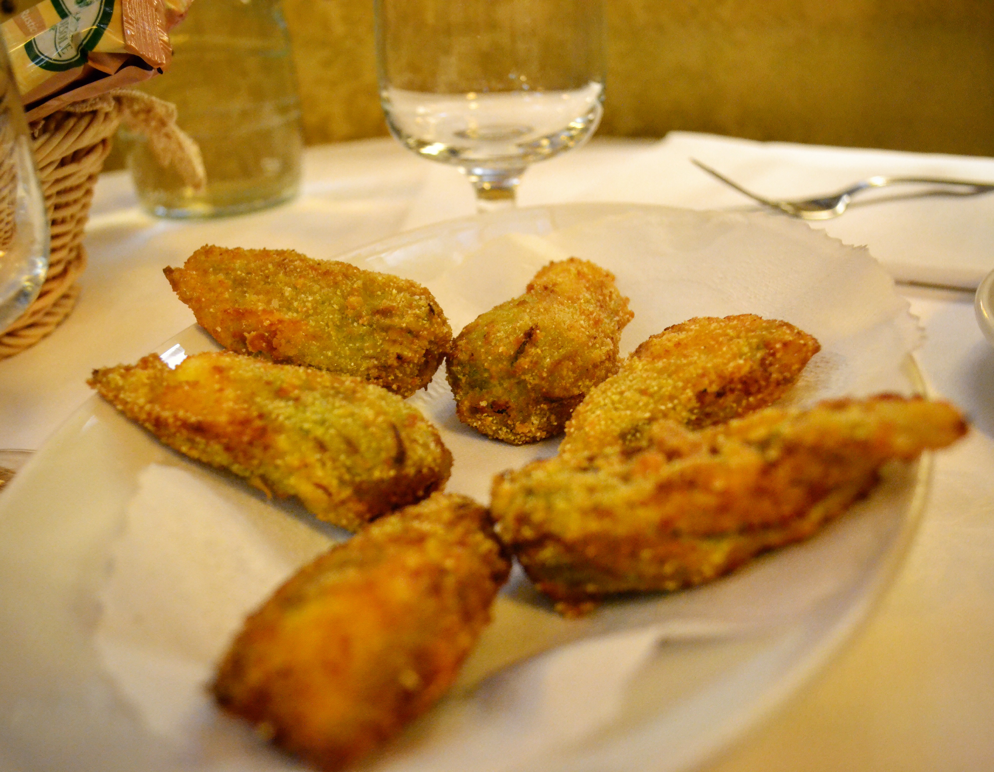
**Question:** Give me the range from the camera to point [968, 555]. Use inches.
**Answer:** Approx. 10.8 inches.

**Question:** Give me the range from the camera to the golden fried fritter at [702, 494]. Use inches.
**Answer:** Approx. 9.5 inches.

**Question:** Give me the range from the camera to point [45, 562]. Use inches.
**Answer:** Approx. 10.2 inches.

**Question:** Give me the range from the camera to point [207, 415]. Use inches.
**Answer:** Approx. 11.5 inches.

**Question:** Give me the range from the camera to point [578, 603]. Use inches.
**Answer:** Approx. 9.9 inches.

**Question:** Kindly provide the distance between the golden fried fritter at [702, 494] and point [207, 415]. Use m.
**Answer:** Approx. 0.130 metres.

